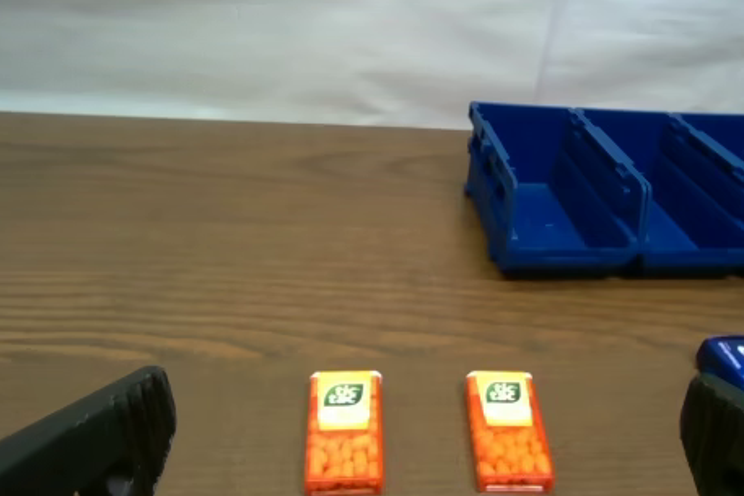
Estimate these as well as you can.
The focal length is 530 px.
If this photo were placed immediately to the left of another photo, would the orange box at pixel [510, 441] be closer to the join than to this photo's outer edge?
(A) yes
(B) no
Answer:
(A)
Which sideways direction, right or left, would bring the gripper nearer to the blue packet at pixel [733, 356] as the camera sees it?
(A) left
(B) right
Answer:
(B)
